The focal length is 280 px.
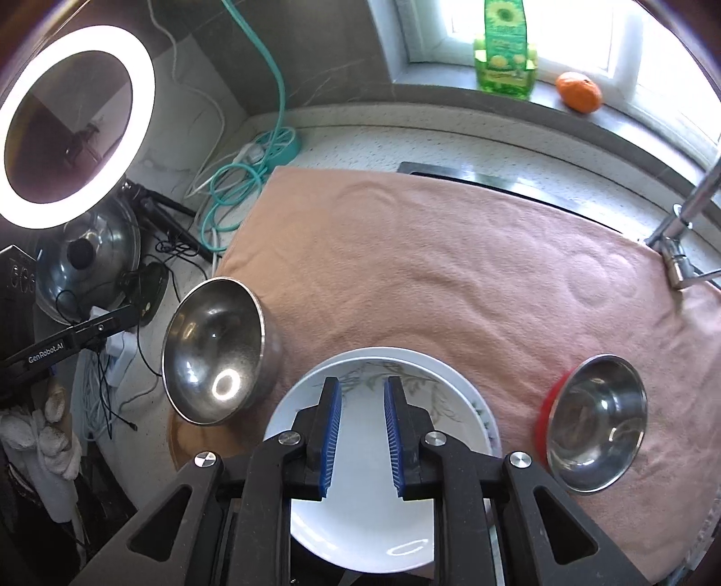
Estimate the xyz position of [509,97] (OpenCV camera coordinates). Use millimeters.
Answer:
(217, -319, 274)

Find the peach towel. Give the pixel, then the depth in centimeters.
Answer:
(451, 271), 26.4 centimeters

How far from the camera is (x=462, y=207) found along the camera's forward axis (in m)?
0.29

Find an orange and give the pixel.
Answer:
(579, 93)

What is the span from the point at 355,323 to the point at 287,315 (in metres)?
0.08

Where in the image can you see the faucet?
(676, 244)

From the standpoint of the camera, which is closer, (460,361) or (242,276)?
(460,361)

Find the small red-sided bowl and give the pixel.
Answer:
[595,415]

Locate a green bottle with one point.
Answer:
[505,50]

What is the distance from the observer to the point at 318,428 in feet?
0.28

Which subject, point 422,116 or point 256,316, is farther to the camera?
point 422,116

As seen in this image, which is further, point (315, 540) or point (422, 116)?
point (422, 116)

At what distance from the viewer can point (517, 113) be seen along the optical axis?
0.29 meters

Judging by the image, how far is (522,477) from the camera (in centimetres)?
5.7

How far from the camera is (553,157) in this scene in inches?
12.56

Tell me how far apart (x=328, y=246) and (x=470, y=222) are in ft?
0.54

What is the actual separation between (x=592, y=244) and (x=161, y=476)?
27.64 inches

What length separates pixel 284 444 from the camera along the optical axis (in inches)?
2.98

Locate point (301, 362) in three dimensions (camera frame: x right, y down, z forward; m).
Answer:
(-0.063, 0.050, 0.279)

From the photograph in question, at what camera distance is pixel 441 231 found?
28.5 cm

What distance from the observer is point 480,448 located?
0.17 metres

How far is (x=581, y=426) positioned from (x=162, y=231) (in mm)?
585
